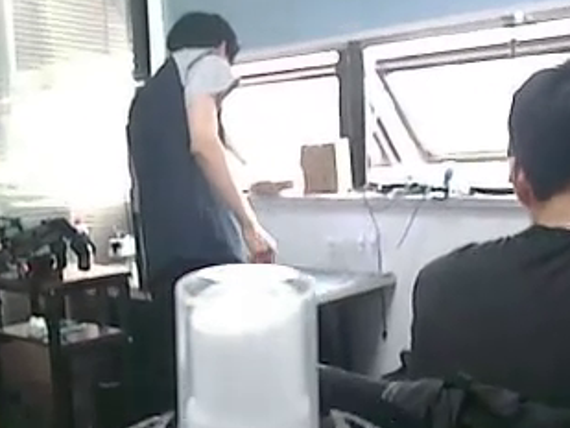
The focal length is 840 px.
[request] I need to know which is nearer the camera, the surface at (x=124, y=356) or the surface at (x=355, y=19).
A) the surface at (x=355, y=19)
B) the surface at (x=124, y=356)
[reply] B
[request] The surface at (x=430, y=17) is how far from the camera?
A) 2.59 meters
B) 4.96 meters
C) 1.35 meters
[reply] A
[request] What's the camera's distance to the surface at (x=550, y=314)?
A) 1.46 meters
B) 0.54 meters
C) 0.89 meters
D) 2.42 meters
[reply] C
